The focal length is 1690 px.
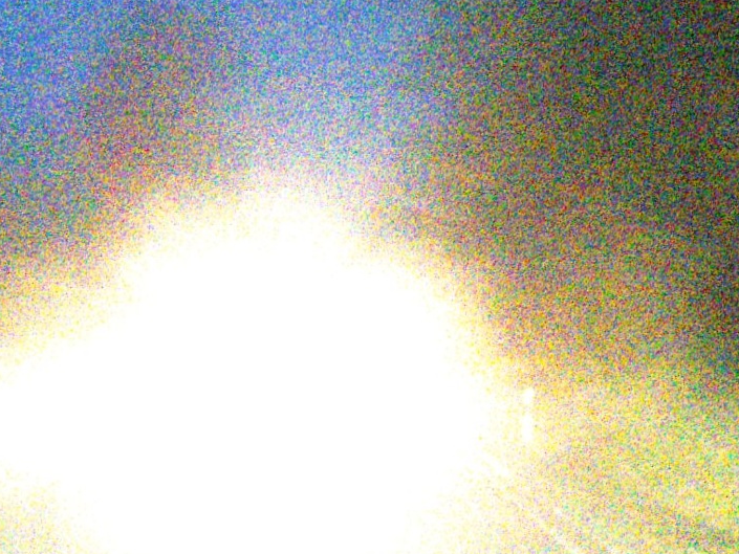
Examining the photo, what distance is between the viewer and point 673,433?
21773mm

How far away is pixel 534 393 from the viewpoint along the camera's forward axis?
28006 mm

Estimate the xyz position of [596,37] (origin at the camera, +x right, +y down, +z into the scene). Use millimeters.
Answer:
(4270, -4282, 31995)

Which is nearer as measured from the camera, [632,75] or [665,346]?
[632,75]

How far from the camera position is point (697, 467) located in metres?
18.5

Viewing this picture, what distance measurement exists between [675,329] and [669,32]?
11.4 m

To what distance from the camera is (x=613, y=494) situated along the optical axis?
17.6 m

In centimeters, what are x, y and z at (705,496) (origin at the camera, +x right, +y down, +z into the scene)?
(339, 211, 1698)

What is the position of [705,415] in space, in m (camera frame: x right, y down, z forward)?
(4.45, 1.74, 22.29)

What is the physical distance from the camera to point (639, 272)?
1670 inches

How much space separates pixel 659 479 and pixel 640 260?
69.7 ft

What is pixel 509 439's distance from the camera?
2815 cm

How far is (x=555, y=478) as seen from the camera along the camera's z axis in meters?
19.7

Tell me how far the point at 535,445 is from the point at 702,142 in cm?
563

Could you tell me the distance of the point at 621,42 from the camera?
31111mm

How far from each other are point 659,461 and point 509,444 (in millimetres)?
7928

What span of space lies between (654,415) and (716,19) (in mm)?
6676

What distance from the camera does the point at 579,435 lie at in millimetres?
28080

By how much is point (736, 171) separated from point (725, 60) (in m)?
1.78
